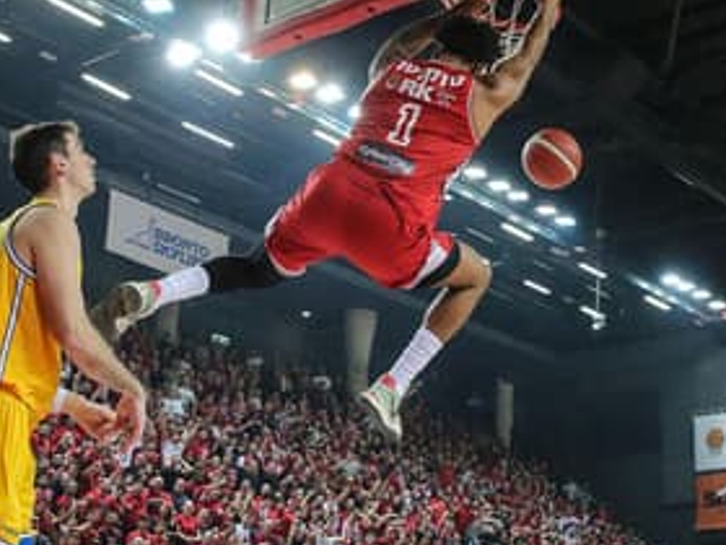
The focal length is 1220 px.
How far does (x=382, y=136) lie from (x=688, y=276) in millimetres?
19520

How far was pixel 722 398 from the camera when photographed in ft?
85.0

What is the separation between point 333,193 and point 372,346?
20.1 meters

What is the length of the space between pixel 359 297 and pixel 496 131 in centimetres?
740

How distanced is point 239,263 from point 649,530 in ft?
77.5

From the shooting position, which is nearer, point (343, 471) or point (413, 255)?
point (413, 255)

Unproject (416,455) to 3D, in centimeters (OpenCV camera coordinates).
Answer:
(95, 326, 2162)

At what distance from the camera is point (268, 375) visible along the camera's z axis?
850 inches

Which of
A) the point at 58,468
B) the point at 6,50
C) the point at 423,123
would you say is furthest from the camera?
the point at 6,50

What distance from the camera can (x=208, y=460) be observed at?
1584 cm

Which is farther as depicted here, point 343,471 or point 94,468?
point 343,471

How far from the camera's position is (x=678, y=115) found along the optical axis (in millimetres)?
16925

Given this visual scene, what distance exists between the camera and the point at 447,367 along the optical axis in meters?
26.7

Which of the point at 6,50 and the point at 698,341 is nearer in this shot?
the point at 6,50

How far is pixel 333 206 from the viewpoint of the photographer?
4.48 metres

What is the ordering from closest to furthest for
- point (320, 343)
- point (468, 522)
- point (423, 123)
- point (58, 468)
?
1. point (423, 123)
2. point (58, 468)
3. point (468, 522)
4. point (320, 343)

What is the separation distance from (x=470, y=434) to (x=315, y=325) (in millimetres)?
3964

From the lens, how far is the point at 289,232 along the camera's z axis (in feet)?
15.2

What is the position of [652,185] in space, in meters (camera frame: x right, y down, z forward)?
(4.96, -1.49, 20.80)

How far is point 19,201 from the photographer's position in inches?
785

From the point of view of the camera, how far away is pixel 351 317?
2394 cm

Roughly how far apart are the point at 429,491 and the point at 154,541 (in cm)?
775

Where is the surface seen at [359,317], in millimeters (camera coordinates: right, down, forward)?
(-70, 897, 23965)
